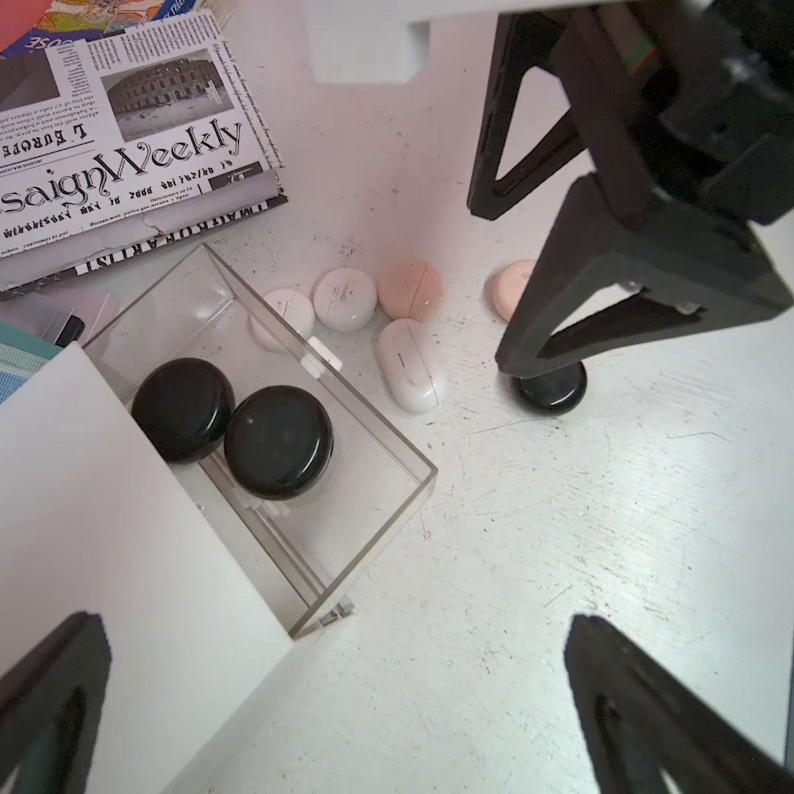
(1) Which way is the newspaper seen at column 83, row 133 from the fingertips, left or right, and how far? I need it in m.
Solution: For the newspaper seen at column 83, row 133: 0.220 meters left.
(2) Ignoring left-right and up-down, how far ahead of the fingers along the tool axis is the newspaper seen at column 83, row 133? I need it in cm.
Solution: 34.4 centimeters forward.
